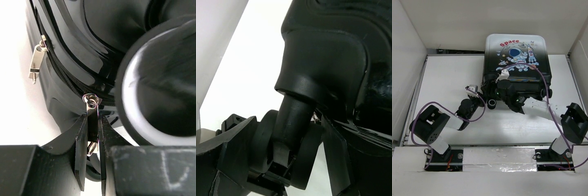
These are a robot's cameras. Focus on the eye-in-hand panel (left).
Question: Estimate, in the real 3D scene, the distance from the large wheel at (x=171, y=81) to the point at (x=130, y=111).
Answer: 34 mm

Question: What depth does the camera see the large wheel at (x=171, y=81) at?
Answer: 98 mm

Question: Depth reading at the point at (x=130, y=111)?
Answer: 113 mm

Question: How far would I have to move to get from the point at (x=162, y=85) to the point at (x=127, y=124) in a straight line?
Answer: 35 mm

Question: The point at (x=162, y=85) is how far from the camera?
Answer: 102 mm

